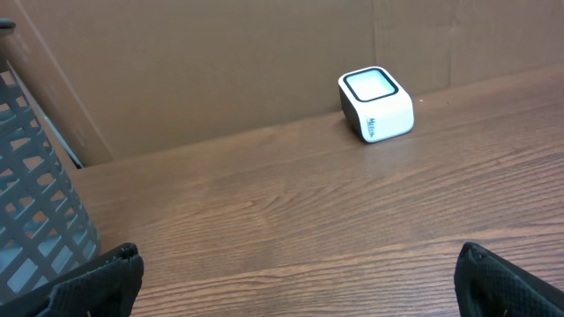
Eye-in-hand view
Find the distance between the scanner located at (376, 103) and the camera.
about 17.7 in
In terms of depth, which comes first from the camera: pixel (388, 103) or pixel (373, 55)?
pixel (388, 103)
which one closer to camera, pixel (16, 153) or pixel (63, 71)?
pixel (16, 153)
how far away is the basket wall located at (35, 211) from the camera in this shot
about 10.0 in
So how far away from us is pixel (213, 251) in this picture?
about 13.5 in
Please report the distance between the lens and pixel (15, 247).
about 9.1 in
what is distance of pixel (83, 247) to the camera
about 12.1 in
